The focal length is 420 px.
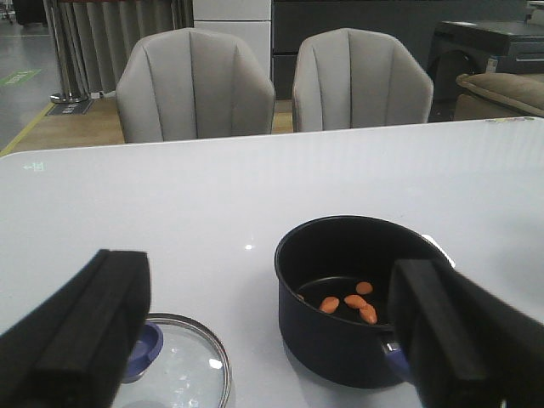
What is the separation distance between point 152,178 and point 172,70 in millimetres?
669

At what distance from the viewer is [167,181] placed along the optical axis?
29.33 inches

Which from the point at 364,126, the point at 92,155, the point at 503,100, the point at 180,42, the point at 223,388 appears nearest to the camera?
the point at 223,388

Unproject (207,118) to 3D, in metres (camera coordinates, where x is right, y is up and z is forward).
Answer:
(-0.216, 0.221, 1.384)

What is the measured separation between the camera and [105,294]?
0.08 meters

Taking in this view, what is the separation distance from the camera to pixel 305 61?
1.34m

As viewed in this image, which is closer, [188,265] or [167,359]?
[167,359]

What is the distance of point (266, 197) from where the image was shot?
0.70 metres

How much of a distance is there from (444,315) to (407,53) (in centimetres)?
144.2

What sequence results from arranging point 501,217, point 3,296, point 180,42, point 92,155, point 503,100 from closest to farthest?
point 3,296
point 501,217
point 92,155
point 180,42
point 503,100

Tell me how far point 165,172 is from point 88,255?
252mm

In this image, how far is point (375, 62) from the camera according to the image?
141.0 centimetres

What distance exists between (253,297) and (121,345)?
0.41 metres

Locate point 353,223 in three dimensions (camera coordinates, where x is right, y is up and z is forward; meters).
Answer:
(0.091, -0.044, 0.471)

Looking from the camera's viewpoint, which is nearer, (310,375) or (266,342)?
(310,375)

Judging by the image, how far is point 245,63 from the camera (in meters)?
1.32

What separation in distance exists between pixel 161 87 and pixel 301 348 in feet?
3.57

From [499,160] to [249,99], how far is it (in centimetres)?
74.8

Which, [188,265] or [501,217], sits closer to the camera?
[188,265]

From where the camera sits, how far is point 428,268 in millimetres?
101

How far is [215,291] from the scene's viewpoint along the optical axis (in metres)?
0.49

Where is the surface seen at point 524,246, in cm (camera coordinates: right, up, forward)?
(34.8, -8.4, 58.2)

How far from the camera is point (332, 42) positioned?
139.2 cm
